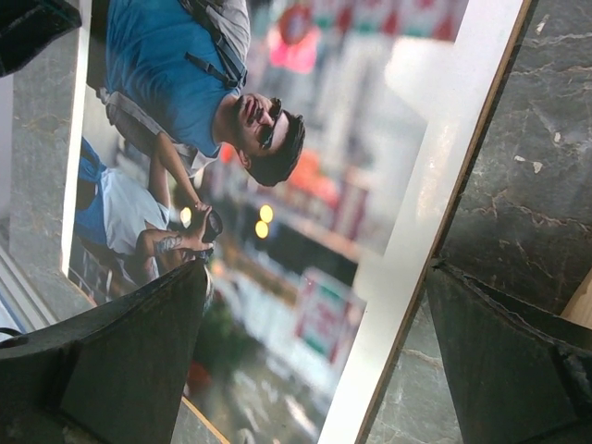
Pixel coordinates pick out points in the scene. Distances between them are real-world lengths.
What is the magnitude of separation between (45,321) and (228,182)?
0.323 metres

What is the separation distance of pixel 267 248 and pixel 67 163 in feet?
0.778

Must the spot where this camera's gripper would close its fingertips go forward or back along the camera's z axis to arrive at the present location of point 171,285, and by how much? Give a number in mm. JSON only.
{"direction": "back", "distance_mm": 33}

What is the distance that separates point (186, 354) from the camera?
130mm

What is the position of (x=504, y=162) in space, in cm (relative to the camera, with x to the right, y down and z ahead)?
(7.1, -2.0, 13.1)

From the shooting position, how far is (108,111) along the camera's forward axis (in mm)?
287

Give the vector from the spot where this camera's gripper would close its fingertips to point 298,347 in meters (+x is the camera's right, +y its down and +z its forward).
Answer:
(-0.006, 0.045, 0.048)

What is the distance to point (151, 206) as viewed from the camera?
265 mm

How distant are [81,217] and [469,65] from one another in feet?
1.022

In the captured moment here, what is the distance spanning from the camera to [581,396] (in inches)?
2.32

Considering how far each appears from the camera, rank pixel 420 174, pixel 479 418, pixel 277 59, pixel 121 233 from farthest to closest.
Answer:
pixel 121 233, pixel 277 59, pixel 420 174, pixel 479 418

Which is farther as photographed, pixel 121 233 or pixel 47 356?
pixel 121 233

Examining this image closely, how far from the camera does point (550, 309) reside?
127 mm

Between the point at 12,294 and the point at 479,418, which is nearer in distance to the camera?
the point at 479,418

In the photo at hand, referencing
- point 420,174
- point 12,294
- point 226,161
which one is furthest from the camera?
point 12,294

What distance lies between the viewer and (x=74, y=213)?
1.121 feet

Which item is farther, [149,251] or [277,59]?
[149,251]

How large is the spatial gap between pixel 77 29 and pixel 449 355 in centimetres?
33.8

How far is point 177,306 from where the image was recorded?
4.72 inches

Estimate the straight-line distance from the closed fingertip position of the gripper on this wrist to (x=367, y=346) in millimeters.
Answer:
50

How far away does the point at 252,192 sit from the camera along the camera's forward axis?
0.204 m

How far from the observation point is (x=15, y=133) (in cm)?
41.2

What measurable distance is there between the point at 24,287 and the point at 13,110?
0.185 m

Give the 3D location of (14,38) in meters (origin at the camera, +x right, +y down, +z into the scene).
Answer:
(-0.167, -0.109, 0.246)

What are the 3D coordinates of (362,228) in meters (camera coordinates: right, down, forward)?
(0.028, 0.002, 0.166)

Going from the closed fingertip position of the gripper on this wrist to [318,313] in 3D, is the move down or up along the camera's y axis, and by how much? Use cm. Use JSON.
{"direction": "down", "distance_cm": 2.5}

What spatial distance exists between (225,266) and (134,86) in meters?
0.135
